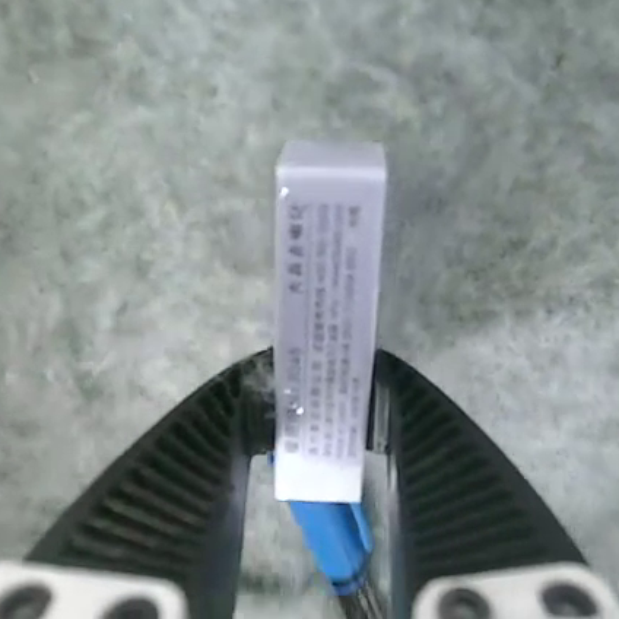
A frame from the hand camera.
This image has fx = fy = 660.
| the small lilac box aperture needed (millimetres) | 17 |
| the small lilac box distance to camera (millimetres) | 106 |
